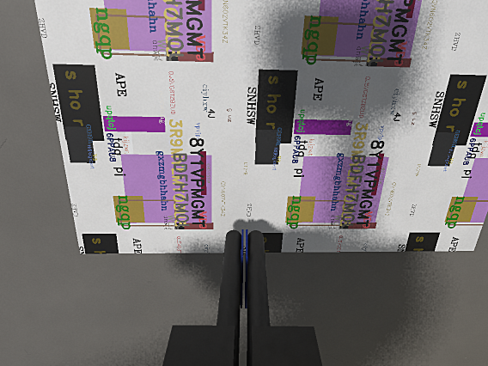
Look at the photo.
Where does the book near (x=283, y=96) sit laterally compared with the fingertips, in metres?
Right: 0.016 m
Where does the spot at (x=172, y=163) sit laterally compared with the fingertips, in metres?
Left: 0.030 m
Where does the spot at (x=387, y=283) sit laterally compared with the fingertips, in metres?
Right: 0.082 m
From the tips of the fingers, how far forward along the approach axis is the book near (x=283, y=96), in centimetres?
0.7 cm
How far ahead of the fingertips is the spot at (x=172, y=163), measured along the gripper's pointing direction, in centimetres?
0.8 cm
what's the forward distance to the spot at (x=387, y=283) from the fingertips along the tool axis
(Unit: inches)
1.8 in
